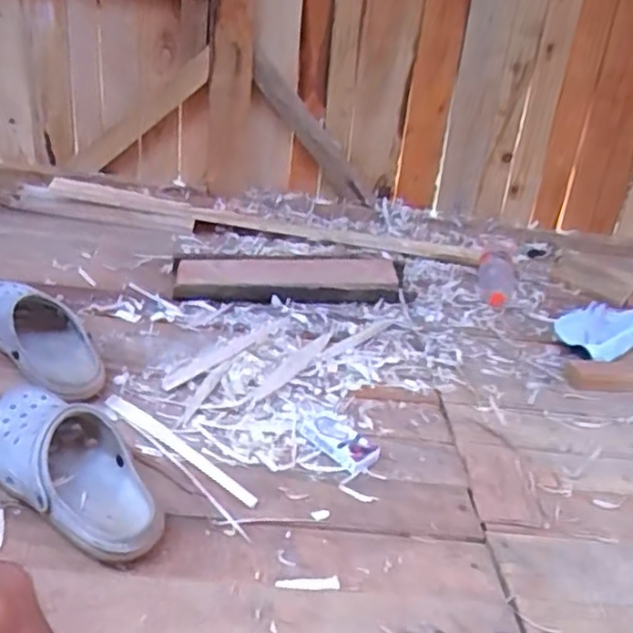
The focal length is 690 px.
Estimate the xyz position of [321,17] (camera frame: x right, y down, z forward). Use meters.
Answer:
(0.008, -0.642, 1.533)

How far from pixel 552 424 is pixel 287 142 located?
2.688 feet

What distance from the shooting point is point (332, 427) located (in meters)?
0.896

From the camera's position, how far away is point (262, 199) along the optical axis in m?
1.508

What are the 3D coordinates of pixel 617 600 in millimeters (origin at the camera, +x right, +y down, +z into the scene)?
(322, 304, 747)

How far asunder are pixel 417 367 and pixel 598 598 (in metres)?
0.433

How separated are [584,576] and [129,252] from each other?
0.916m

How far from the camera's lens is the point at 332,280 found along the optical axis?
1.219m

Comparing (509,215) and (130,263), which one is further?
(509,215)

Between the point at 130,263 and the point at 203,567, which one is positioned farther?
the point at 130,263

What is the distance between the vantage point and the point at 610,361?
1.189 m

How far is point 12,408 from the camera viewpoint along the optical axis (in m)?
0.765

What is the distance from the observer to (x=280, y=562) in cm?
71.2

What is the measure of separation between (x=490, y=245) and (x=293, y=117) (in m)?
0.524

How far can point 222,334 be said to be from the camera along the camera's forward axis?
1.068 meters

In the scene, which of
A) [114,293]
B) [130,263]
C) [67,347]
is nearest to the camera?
[67,347]

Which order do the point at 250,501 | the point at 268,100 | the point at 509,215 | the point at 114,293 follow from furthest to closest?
the point at 509,215 > the point at 268,100 > the point at 114,293 > the point at 250,501

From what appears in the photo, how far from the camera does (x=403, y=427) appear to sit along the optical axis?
954 millimetres

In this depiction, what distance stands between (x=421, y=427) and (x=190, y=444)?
1.051 feet

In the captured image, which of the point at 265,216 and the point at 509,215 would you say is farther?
the point at 509,215

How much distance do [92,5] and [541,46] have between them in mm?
917

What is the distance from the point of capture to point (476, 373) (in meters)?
1.105

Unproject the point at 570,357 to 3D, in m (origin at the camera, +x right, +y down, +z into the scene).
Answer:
(0.421, 0.069, 1.176)
